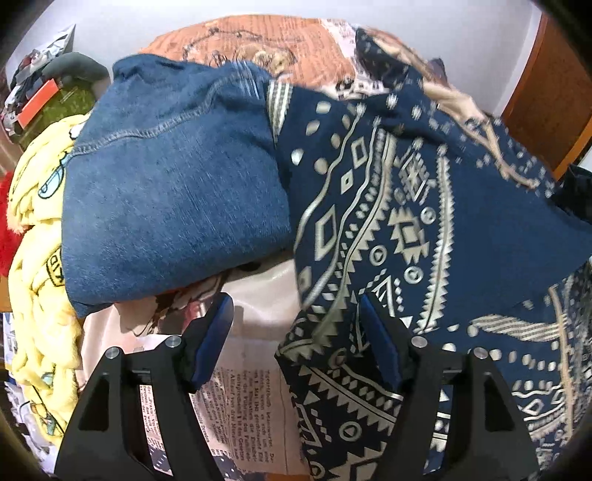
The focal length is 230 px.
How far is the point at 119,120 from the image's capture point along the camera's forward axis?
13.7 centimetres

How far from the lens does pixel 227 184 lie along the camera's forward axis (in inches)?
5.08

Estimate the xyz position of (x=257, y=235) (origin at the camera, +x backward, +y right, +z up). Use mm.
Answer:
(-126, -22, 2)

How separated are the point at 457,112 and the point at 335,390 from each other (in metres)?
0.345

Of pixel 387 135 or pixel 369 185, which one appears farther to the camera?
pixel 387 135

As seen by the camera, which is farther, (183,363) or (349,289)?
(349,289)

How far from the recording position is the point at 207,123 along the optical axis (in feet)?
0.493

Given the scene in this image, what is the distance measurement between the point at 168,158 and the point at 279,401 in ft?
0.572

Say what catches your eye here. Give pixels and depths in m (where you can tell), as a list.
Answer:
- bedsheet (244, 370): 0.122 m
- yellow printed cloth (41, 296)

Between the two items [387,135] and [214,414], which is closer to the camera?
[214,414]

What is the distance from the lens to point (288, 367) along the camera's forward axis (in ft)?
0.363

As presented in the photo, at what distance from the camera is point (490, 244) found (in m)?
0.131

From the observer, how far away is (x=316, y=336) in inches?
4.00

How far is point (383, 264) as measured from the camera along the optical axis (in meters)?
0.122

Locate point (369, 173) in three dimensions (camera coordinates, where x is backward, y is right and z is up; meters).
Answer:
(-0.124, 0.043, 0.038)

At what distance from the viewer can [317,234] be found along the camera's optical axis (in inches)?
4.12

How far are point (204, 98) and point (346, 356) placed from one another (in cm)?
22.1

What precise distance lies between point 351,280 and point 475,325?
0.091 m
